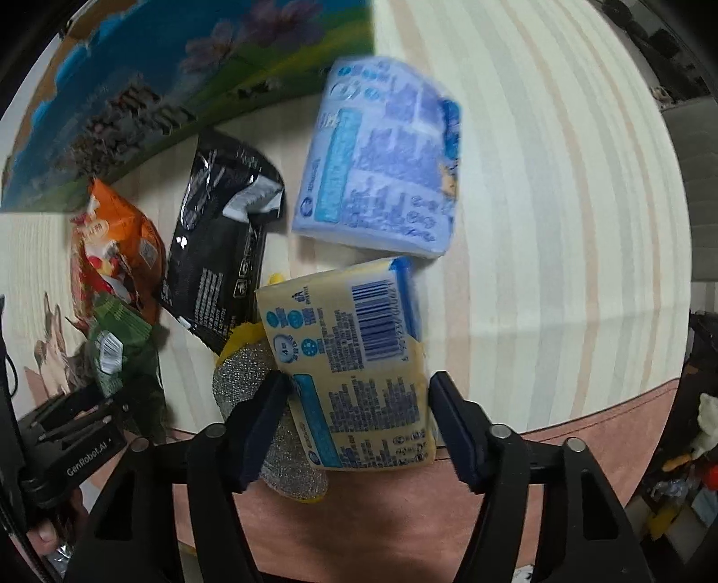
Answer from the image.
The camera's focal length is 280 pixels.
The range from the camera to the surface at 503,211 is 11.3 centimetres.
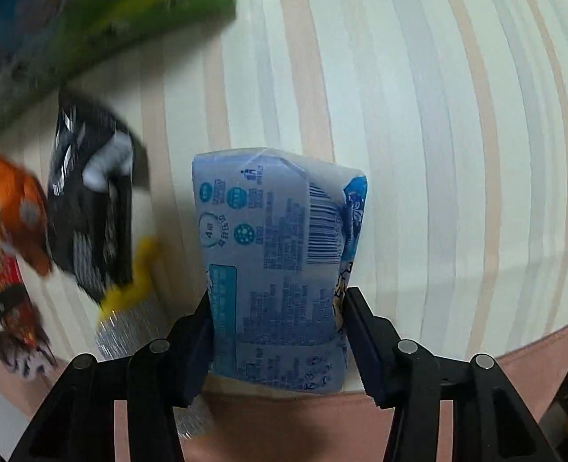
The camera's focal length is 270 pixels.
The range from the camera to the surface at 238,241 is 8.0 centimetres.
